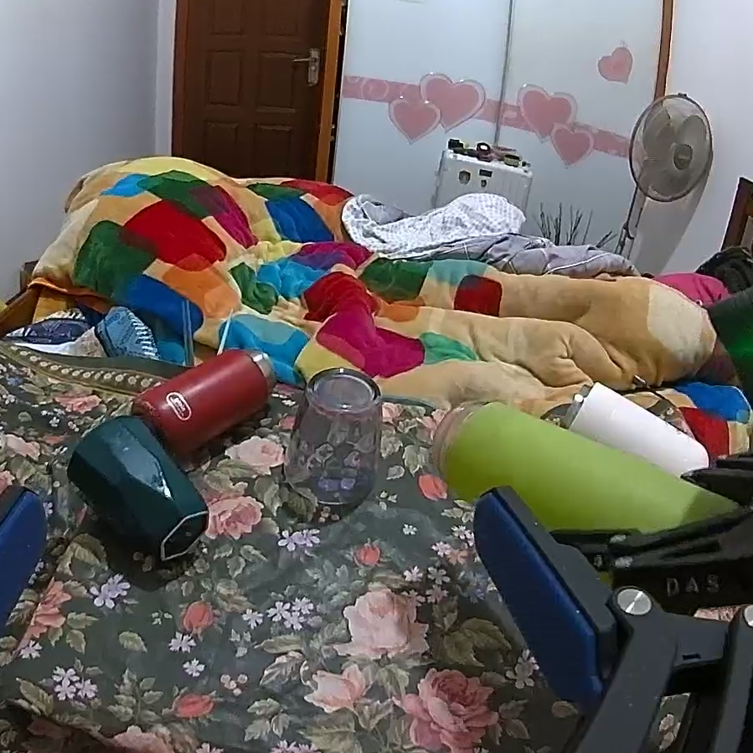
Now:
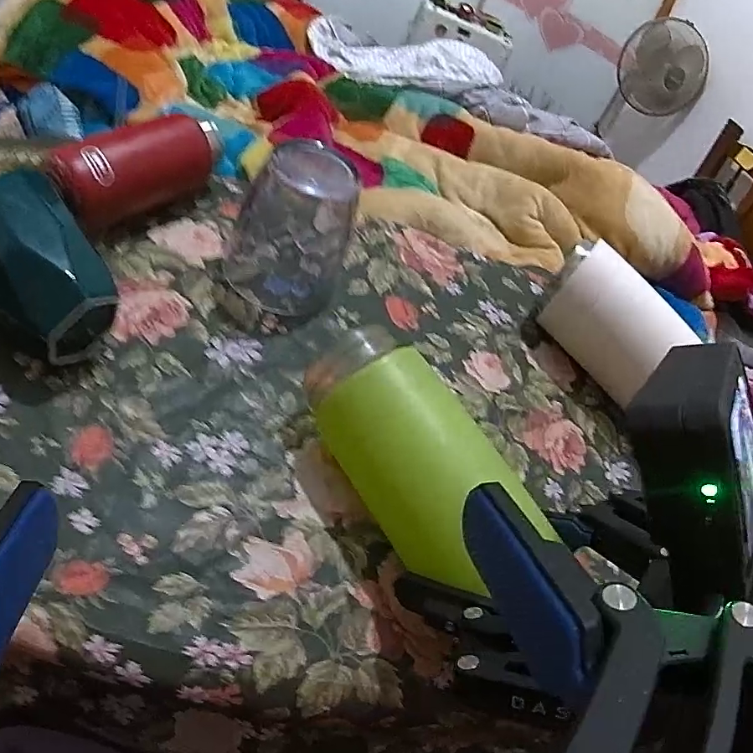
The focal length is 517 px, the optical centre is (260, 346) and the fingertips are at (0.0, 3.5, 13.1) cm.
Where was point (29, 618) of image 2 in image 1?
[154, 733]
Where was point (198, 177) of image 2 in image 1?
[258, 402]
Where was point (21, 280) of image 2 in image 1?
[134, 503]
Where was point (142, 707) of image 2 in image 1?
out of view
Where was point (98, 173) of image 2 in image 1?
[179, 411]
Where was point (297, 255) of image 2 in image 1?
[342, 456]
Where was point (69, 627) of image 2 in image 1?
[184, 739]
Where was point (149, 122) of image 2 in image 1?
[213, 359]
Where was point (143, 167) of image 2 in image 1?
[213, 401]
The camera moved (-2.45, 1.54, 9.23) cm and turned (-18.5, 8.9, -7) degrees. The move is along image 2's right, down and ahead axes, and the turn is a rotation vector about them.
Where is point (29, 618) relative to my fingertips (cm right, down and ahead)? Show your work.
In image 1: (154, 733)
Lens distortion: too large to triangulate
Depth ≈ 17.4 cm
Right of the camera ≈ -9.4 cm
Down from the camera ≈ 11.1 cm
Offset = (right, down, depth) - fingertips = (-9.4, 11.1, 17.4) - (0.0, 3.5, 13.1) = (-9.4, 7.6, 4.3) cm
Between the fingers? no
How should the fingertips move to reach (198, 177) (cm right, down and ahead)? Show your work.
In image 1: (258, 402)
Lens distortion: too large to triangulate
Depth ≈ 33.3 cm
Right of the camera ≈ -4.2 cm
Down from the camera ≈ -11.3 cm
Offset = (right, down, depth) - fingertips = (-4.2, -11.3, 33.3) - (0.0, 3.5, 13.1) = (-4.2, -14.8, 20.2) cm
Between the fingers? no
